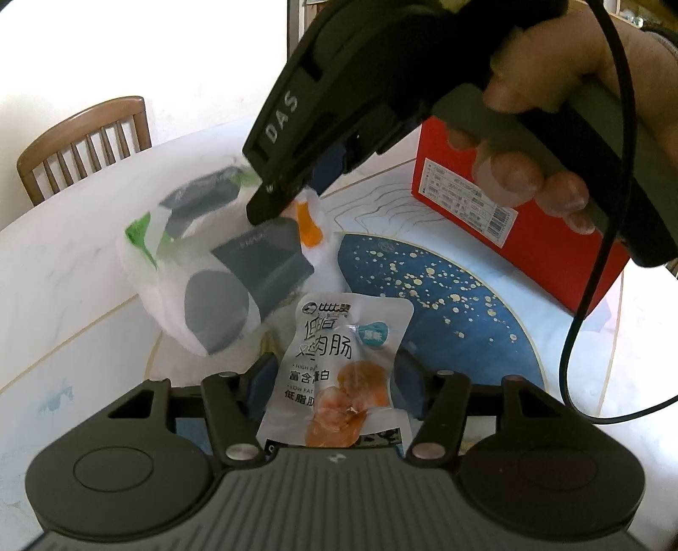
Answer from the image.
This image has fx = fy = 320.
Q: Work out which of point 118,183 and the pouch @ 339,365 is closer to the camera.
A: pouch @ 339,365
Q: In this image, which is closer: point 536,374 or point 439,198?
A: point 536,374
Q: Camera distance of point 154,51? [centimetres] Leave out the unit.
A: 68.1
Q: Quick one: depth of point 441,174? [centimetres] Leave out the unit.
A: 26.2
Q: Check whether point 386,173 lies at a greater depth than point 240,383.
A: yes
